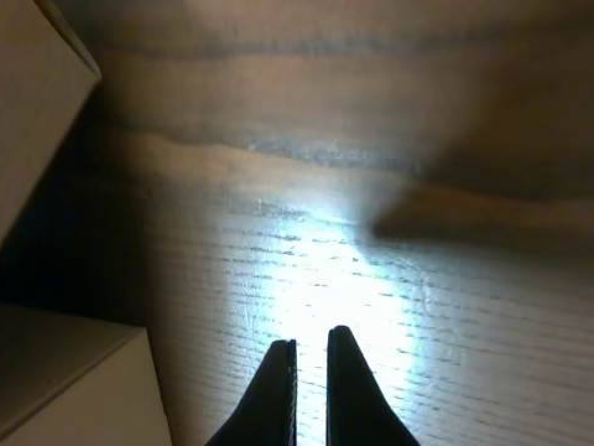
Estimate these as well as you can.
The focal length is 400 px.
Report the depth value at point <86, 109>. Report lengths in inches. About 5.6 inches.
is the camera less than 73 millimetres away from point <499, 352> No.
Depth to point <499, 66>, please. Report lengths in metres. It's 0.093 metres away.
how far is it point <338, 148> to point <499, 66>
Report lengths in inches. Roughly 1.7 inches in a straight line.
